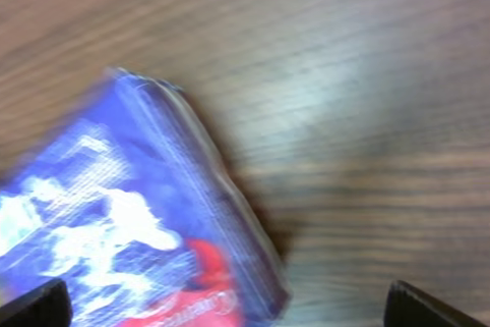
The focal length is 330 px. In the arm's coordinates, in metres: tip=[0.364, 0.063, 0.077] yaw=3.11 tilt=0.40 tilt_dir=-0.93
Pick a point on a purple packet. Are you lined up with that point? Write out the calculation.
Purple packet: at (121, 217)
Spot straight below the gripper: (247, 257)
Gap right in the picture ≈ -0.053 m
Gap up in the picture ≈ 0.012 m
Picture right, in the arm's axes = (cos(yaw), sin(yaw)) = (cos(3.11), sin(3.11)) = (-1.000, 0.032)
Picture up, in the arm's axes = (-sin(yaw), cos(yaw)) = (-0.032, -1.000)
Move = gap right × picture right + gap up × picture up = -0.053 × (-1.000, 0.032) + 0.012 × (-0.032, -1.000) = (0.053, -0.014) m
Goal = tip + move = (0.364, 0.063) + (0.053, -0.014) = (0.417, 0.049) m
Distance to move = √(0.053² + (-0.014)²) = 0.055 m
Lined up (within 0.02 m)? 0.055 ≥ 0.02, so no
